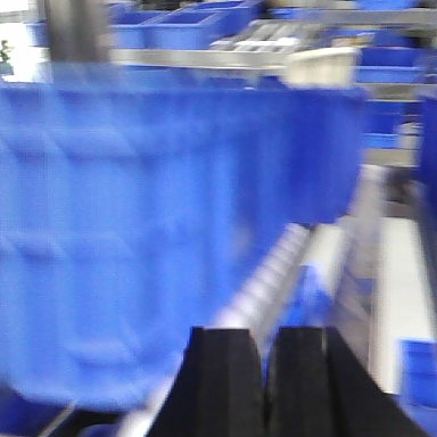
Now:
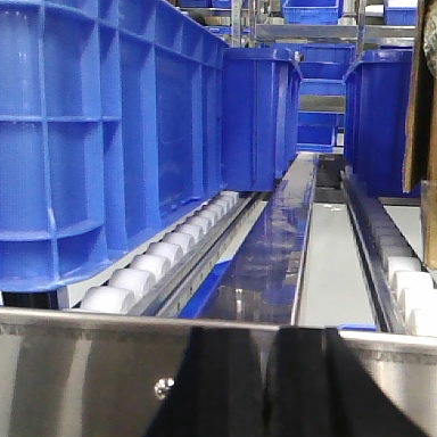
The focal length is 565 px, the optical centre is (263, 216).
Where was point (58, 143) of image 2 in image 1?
[138, 258]
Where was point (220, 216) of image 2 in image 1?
[287, 267]
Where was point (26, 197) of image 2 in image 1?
[108, 314]
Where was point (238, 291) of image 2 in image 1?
hidden
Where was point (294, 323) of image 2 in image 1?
out of view
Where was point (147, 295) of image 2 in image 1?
hidden
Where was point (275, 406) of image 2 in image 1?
on the gripper
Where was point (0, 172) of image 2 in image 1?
[84, 291]
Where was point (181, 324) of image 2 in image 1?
out of view
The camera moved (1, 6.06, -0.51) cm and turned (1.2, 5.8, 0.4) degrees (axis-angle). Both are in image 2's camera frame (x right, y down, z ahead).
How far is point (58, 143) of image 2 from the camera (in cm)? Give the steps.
Same point in image 1: (138, 258)
Lens distortion: small
Without the rotation = (138, 258) rotated by (-1.2, -5.8, -0.4) degrees = (76, 272)
Shift in y = 272 − 143 = 129 px
Pixels from centre = 272 − 216 = 56 px
Depth = (focal length × move down − pixels from centre × move ahead) ÷ shift = (565 × 6.06 − 56 × (-0.51)) ÷ 129 = (3423.9 − (-28.56)) ÷ 129 = 3452.46 ÷ 129 = 26.8 cm
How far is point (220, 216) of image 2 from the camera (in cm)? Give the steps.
Same point in image 1: (287, 267)
Lens distortion: small
Without the rotation = (287, 267) rotated by (-1.2, -5.8, -0.4) degrees = (230, 279)
Shift in y = 279 − 216 = 63 px
Pixels from centre = 279 − 216 = 63 px
Depth = (focal length × move down − pixels from centre × move ahead) ÷ shift = (565 × 6.06 − 63 × (-0.51)) ÷ 63 = (3423.9 − (-32.13)) ÷ 63 = 3456.03 ÷ 63 = 54.9 cm
